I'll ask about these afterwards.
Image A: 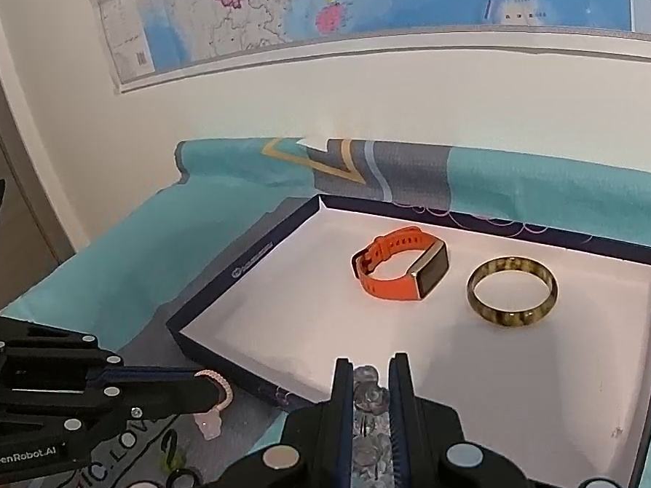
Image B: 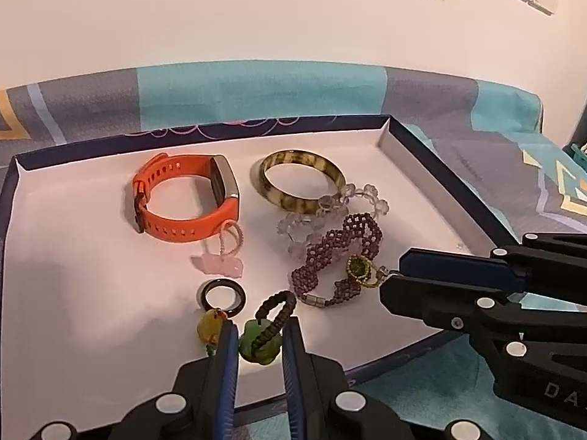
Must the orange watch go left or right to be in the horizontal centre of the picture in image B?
Right
